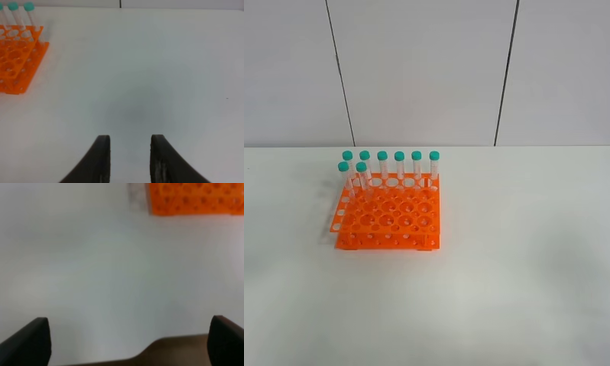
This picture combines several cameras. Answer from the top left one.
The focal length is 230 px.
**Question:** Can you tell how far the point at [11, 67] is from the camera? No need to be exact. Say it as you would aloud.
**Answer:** four hundred thirty-one millimetres

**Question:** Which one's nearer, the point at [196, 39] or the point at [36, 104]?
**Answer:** the point at [36, 104]

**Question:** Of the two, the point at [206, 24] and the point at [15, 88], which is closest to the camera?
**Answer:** the point at [15, 88]

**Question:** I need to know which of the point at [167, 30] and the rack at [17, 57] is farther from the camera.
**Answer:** the point at [167, 30]

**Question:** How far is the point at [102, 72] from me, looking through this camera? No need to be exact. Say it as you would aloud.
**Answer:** four hundred seventy-seven millimetres

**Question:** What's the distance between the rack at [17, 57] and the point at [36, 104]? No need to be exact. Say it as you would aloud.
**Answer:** one hundred three millimetres

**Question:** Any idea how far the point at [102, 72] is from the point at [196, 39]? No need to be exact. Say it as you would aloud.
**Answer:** two hundred thirty-five millimetres

